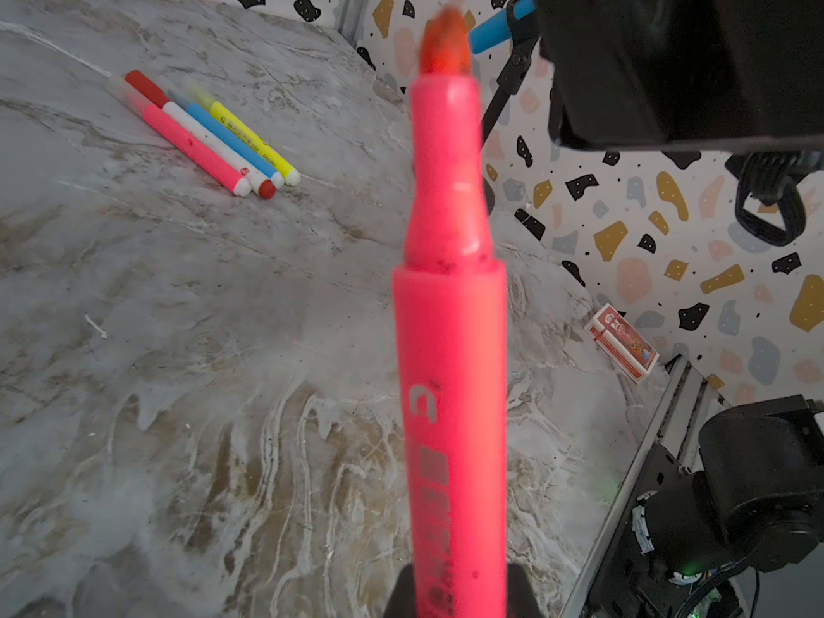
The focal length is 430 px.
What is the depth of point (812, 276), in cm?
50.9
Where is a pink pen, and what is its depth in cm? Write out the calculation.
Position in the image: (226, 174)
Endpoints: (108, 79), (249, 193)
Span in pixels = sqrt((249 - 108)^2 + (193 - 79)^2) = 181 px
Real span ≈ 14.1 cm
Distance from the camera = focal length * real span / span in pixels = 430 * 14.1 / 181 = 33.5 cm
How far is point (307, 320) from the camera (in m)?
0.321
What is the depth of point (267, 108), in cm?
45.4
